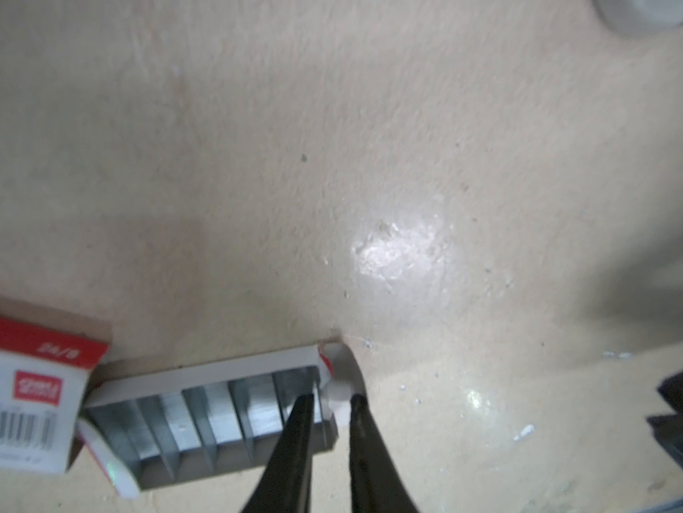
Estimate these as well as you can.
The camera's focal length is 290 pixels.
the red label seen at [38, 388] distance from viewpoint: 6.9 centimetres
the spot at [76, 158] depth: 6.0 centimetres
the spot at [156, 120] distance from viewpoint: 6.1 centimetres
